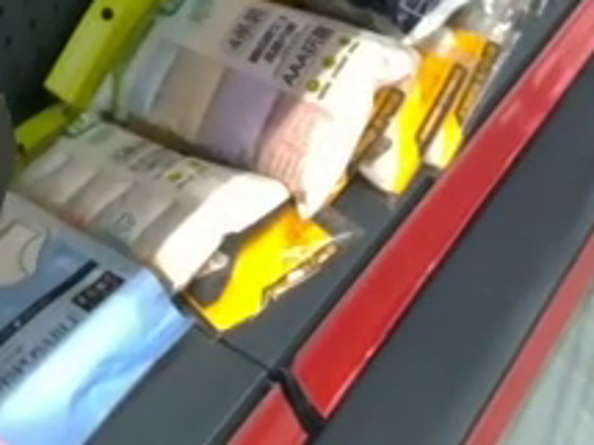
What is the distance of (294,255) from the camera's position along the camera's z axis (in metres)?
0.576

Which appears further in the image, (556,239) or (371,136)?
(556,239)

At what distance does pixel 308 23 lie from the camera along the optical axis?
0.607 meters

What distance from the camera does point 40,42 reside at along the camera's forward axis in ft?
2.249

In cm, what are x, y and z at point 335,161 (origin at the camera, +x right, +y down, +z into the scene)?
(2.4, -3.9, 57.7)

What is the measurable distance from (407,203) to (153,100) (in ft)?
0.619

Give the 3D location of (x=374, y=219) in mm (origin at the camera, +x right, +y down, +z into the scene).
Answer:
(50, -2, 599)

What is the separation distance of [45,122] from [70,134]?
0.179 feet

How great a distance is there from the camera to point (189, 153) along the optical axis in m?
0.622

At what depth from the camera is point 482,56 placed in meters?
0.636

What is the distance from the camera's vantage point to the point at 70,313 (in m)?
0.495

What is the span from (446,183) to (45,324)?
283 millimetres

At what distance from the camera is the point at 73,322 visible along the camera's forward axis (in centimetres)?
49.0

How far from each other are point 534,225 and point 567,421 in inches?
9.06

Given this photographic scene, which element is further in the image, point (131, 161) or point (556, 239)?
point (556, 239)

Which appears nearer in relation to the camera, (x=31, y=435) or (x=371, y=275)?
(x=31, y=435)

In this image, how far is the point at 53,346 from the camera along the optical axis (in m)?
0.480
